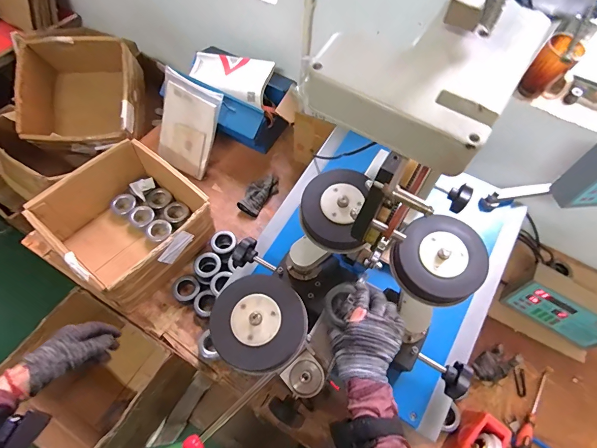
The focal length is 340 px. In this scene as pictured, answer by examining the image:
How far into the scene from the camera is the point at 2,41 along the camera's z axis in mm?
1407

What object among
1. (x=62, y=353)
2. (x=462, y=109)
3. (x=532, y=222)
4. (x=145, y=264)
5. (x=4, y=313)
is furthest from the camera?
(x=4, y=313)

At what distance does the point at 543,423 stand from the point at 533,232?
0.503m

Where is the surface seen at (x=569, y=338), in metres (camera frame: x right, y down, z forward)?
(0.681, 0.289, 0.866)

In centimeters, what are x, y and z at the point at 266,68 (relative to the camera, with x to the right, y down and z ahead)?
(-9.5, -45.4, 100.7)

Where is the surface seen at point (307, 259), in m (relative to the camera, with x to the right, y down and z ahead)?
(0.017, 0.063, 0.621)

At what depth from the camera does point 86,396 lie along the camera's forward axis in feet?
3.411

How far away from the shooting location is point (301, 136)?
103.1 centimetres

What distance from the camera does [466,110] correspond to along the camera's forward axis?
7.97 inches

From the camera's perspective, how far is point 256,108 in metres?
1.021

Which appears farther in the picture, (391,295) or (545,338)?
(545,338)

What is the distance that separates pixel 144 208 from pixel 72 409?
637mm

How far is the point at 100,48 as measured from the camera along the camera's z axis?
1123mm

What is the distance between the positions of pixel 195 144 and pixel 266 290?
70.5cm

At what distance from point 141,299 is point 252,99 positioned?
0.638 metres

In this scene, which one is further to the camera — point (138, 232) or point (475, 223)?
point (138, 232)

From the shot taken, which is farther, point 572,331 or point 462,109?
point 572,331

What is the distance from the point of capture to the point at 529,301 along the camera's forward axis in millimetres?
870

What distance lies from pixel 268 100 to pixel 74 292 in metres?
0.764

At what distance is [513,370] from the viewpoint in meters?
0.847

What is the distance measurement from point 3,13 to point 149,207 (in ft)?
3.700

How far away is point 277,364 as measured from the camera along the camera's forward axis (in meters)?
0.471

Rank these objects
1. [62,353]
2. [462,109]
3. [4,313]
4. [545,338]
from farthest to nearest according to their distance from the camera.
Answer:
1. [4,313]
2. [545,338]
3. [62,353]
4. [462,109]
